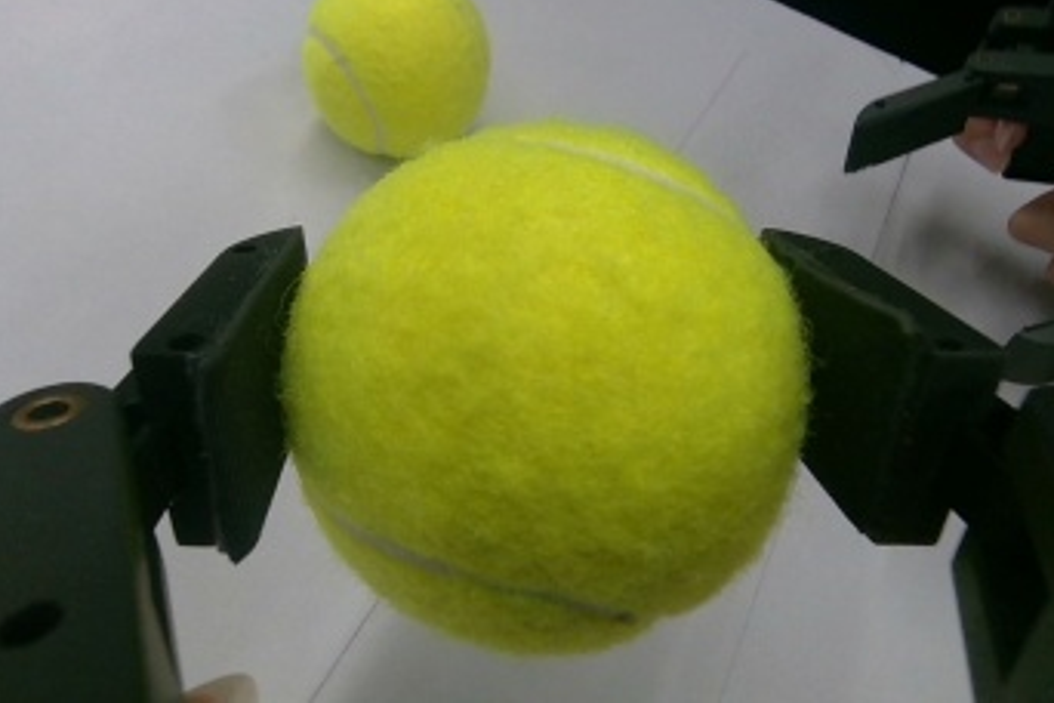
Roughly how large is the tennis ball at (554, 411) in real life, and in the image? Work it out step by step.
True size ≈ 6.7 cm
Opposite edges: (463, 139), (629, 636)
Size in pixels = √((629 − 463)² + (636 − 139)²) = 524 px
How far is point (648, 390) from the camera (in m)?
0.07
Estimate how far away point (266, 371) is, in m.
0.09
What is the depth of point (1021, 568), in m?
0.07
